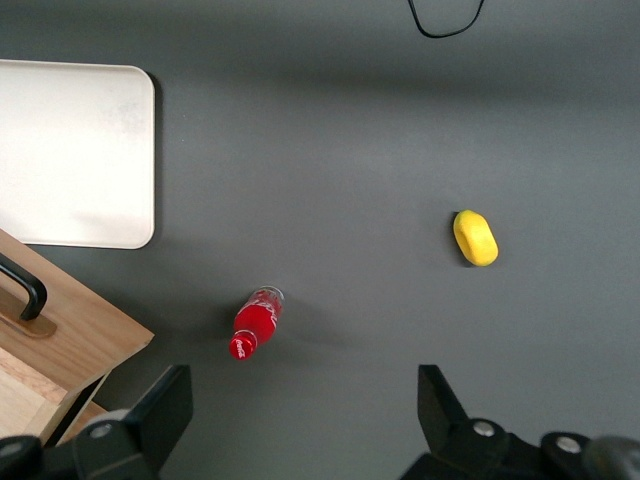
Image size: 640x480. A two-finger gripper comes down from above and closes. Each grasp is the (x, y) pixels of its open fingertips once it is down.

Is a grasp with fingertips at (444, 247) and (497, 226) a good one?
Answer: Yes

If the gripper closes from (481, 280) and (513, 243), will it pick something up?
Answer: No

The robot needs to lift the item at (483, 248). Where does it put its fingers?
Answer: [[456, 256], [490, 220]]

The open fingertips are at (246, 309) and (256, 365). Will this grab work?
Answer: Yes

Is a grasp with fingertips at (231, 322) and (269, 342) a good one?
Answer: Yes

